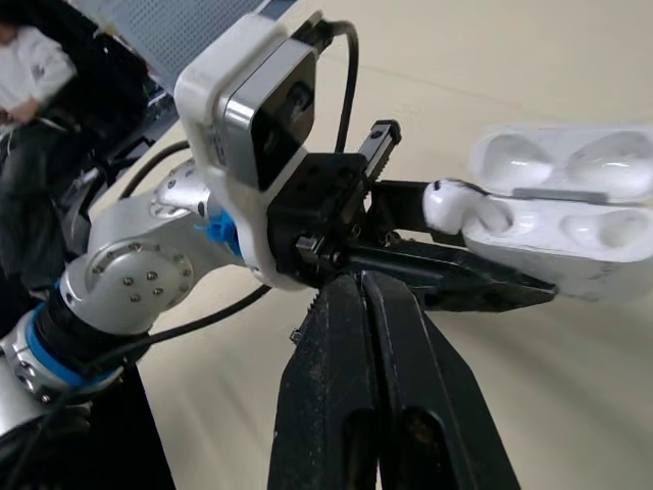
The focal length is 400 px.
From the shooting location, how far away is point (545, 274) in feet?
0.389

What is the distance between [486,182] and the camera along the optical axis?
0.423 feet

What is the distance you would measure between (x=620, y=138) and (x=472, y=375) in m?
0.090

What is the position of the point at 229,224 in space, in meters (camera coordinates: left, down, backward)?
(0.044, -0.011, -0.184)

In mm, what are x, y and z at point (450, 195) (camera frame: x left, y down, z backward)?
(-39, -17, -124)

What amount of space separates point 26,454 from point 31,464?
14 mm

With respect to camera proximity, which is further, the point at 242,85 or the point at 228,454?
the point at 228,454

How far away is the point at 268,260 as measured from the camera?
17.6 centimetres

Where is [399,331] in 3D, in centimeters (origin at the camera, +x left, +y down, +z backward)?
(-1.3, 1.4, -7.0)

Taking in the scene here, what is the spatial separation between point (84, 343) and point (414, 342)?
22.7 centimetres

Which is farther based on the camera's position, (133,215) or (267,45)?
(133,215)

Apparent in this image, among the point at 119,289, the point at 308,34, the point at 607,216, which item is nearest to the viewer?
the point at 607,216

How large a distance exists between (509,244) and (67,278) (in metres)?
0.221

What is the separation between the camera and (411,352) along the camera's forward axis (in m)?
0.066

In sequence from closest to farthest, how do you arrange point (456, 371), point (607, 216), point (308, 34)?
point (456, 371), point (607, 216), point (308, 34)

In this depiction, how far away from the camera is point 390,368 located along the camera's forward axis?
0.212 feet

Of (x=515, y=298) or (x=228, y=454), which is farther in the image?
(x=228, y=454)

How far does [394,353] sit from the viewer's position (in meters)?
0.066

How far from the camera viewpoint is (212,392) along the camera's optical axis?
0.319m

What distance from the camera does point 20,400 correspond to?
0.767 ft

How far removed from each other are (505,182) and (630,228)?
3.6 centimetres

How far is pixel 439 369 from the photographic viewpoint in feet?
0.210

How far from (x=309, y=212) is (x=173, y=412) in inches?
10.11
